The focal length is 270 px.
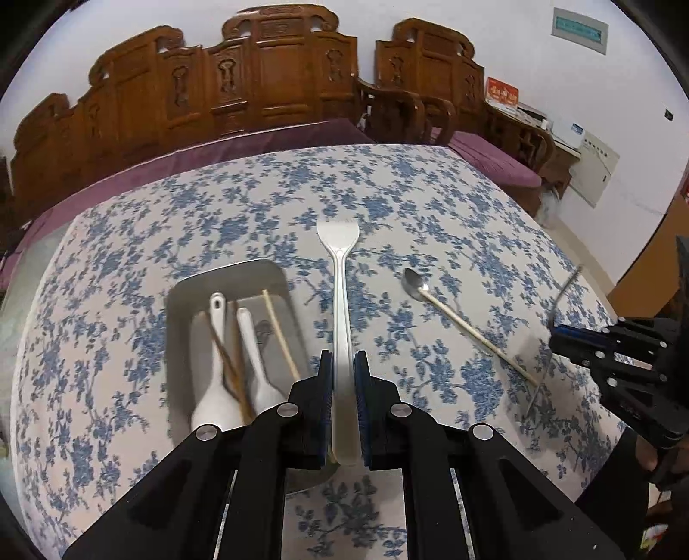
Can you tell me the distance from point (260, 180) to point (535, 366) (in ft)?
1.772

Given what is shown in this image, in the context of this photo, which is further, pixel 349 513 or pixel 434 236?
pixel 434 236

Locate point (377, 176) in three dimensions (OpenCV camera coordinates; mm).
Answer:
(67, -232, 489)

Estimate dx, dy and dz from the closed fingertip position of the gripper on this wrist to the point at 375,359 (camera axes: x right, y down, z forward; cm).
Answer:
(3.2, 3.0, 12.5)

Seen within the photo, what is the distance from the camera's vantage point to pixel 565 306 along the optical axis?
1.034 feet

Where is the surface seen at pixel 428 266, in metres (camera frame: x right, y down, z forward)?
(0.112, -0.036, 0.340)

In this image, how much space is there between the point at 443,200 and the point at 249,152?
2.335 ft

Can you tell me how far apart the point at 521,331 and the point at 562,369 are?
8.4cm

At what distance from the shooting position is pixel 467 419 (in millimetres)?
217

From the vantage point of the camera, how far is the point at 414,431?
0.217 ft

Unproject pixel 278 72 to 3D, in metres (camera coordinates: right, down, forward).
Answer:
(-0.288, -0.974, 0.842)

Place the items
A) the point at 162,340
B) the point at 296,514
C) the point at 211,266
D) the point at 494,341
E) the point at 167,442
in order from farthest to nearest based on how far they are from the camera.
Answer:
the point at 211,266, the point at 494,341, the point at 162,340, the point at 167,442, the point at 296,514

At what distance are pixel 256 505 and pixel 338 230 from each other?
13.7 centimetres

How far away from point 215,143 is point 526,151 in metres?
1.486

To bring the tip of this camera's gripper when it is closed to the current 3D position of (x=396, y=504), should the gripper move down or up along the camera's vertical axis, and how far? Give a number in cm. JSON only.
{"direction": "down", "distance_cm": 14.3}

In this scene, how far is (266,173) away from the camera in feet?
1.559

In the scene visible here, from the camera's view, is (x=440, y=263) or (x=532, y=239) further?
(x=532, y=239)

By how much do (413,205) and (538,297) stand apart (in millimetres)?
259

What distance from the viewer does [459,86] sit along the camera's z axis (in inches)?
41.34

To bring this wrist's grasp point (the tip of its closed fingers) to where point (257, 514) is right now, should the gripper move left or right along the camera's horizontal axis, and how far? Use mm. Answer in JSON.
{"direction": "left", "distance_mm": 18}

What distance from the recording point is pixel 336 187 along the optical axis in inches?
17.73

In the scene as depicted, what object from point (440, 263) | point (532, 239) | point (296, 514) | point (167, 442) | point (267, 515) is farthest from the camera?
point (532, 239)

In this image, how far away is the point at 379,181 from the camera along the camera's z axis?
476mm

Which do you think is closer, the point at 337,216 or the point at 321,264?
the point at 321,264

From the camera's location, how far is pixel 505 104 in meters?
1.129

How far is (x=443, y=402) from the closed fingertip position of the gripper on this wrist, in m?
0.155

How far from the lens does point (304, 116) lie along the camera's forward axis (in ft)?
3.284
